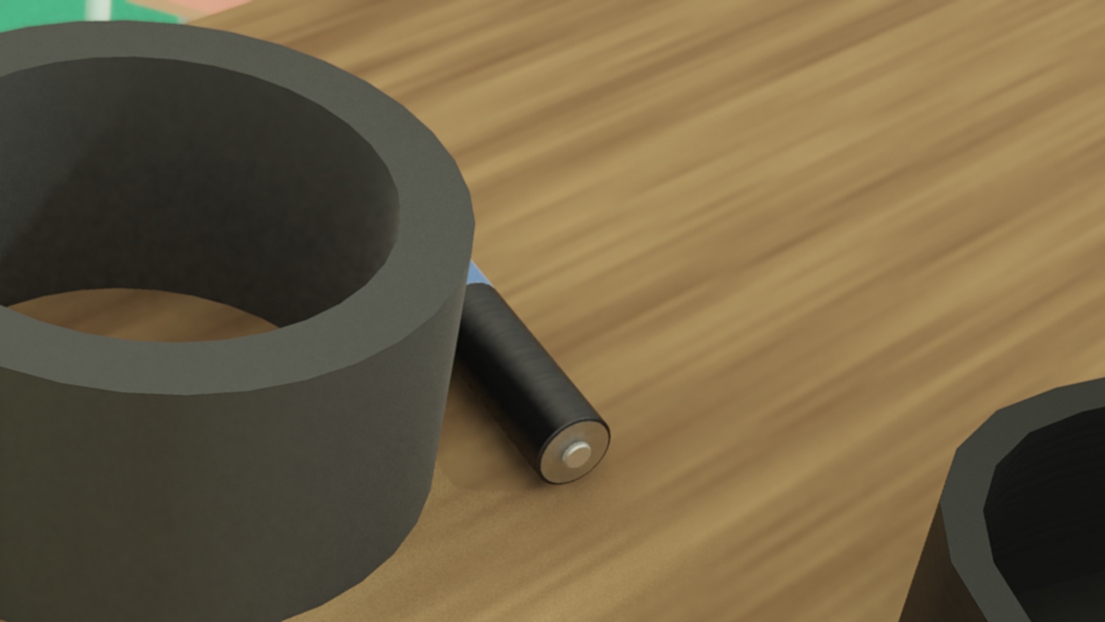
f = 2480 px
> Please compute the straight-line distance between the spot at pixel 301,308 and the battery at 526,387. I need it in centimeters. Tell me briefly.
Best guess: 4.5 cm.
> Could you estimate how far the battery at 526,387 is from the camera? I need it in centimeters. Answer in a sentence.
Its depth is about 41.3 cm.
> How much distance separates the camera from the spot at pixel 382,452? I need it in centimeters. Tell me briefly.
Around 37.3 cm.
> Camera distance of the spot at pixel 1067,9? I need it in centimeters. Tell me briefly.
Somewhere near 58.0 cm.
